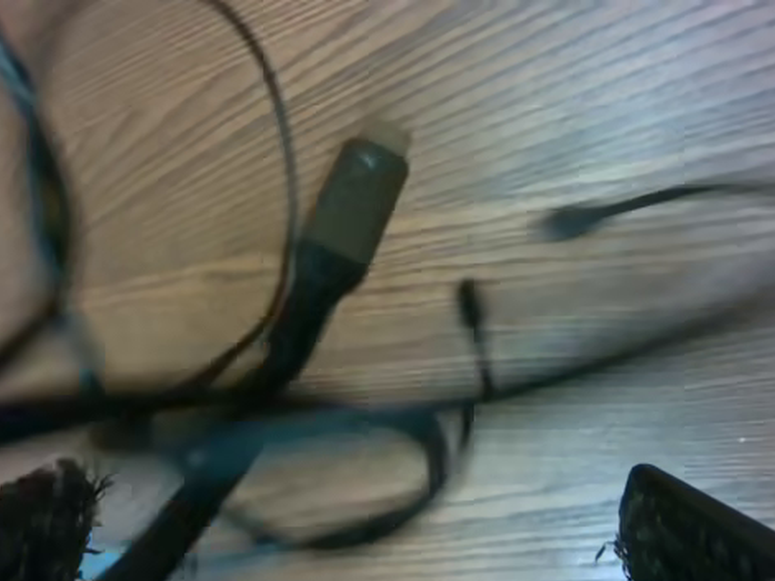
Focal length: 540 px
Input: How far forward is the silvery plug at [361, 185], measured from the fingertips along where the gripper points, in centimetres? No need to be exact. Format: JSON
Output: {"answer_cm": 24}
